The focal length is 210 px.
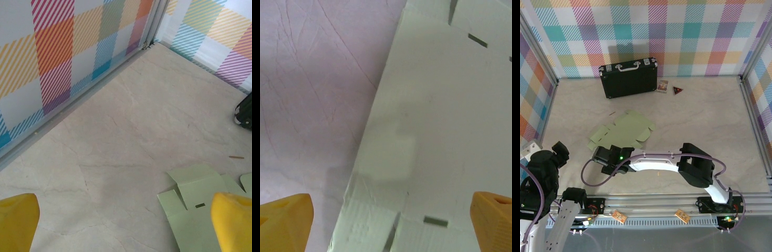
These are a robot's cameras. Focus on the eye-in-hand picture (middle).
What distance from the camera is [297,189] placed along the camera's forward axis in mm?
138

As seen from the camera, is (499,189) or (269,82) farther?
(499,189)

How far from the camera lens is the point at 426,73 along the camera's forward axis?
0.538 feet

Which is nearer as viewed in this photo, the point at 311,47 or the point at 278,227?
the point at 278,227

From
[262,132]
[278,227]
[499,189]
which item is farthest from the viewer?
[499,189]

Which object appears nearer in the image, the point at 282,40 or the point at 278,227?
the point at 278,227

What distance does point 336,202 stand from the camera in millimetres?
146

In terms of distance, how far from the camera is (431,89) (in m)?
0.164

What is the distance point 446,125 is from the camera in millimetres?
165

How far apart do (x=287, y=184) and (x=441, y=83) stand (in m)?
0.136

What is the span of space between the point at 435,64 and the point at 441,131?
54mm

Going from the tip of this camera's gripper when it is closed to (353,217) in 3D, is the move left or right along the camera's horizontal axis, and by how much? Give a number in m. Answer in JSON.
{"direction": "left", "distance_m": 0.025}

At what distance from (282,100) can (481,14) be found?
18.5 centimetres

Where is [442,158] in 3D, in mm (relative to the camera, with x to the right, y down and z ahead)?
(44, 26, 161)

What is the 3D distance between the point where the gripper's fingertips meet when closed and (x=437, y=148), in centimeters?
7.9

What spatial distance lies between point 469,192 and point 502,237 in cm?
10.3

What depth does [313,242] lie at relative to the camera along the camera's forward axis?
5.47 inches

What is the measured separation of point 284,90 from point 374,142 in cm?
7.1

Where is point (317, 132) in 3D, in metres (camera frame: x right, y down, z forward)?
(-0.048, 0.004, 0.145)

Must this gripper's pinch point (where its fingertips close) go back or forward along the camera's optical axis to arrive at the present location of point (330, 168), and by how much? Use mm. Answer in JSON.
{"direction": "forward", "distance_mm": 53}

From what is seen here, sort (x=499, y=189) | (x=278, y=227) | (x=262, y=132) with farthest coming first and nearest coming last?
(x=499, y=189) > (x=262, y=132) > (x=278, y=227)

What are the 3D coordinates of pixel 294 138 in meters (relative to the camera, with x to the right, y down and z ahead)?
(-0.062, 0.008, 0.140)

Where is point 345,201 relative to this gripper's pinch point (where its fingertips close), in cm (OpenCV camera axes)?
(-3.0, 1.5, 4.6)

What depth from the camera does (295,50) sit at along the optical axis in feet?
0.473

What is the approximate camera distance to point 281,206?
0.079 metres

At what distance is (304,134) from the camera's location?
5.60 inches

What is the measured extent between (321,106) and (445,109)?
96 mm
